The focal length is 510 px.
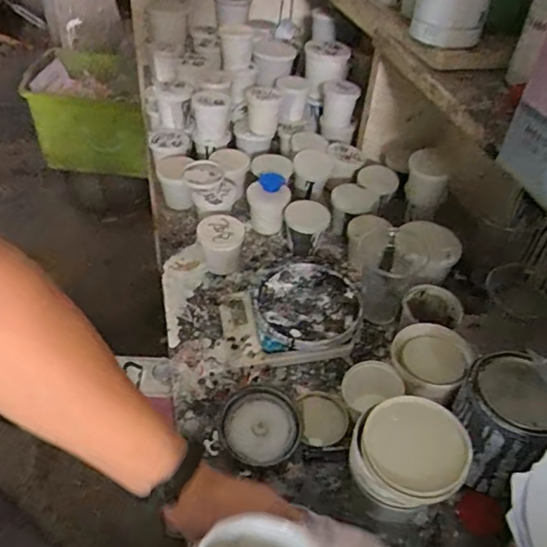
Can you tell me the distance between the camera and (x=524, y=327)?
28.76 inches

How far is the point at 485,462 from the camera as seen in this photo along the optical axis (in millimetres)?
544

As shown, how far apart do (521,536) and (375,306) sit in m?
0.382

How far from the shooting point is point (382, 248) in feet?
2.499

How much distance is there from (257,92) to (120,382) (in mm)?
681

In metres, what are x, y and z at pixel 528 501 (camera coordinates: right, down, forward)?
(0.232, 0.207, 0.462)

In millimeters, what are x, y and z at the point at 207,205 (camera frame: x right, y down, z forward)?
(-105, -108, 816)

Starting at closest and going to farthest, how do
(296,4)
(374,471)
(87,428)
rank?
(87,428) < (374,471) < (296,4)

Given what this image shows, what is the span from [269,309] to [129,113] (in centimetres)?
109.3

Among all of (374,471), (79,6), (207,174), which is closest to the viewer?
(374,471)

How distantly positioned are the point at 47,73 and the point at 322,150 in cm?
111.3

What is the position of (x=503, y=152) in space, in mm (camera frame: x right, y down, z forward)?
(254, -134, 563)

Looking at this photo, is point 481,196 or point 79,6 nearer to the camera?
point 481,196

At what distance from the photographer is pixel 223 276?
803 millimetres

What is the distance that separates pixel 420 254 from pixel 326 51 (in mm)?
510

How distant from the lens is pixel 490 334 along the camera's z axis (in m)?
0.756

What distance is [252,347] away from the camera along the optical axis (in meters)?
0.688

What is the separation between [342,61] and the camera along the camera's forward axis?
101.1 cm

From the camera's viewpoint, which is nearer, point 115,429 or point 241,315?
point 115,429

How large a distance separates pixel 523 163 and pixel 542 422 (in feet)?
0.864

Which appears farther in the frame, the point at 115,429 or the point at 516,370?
the point at 516,370

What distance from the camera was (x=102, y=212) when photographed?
6.164 ft

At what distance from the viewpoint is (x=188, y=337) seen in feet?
2.378
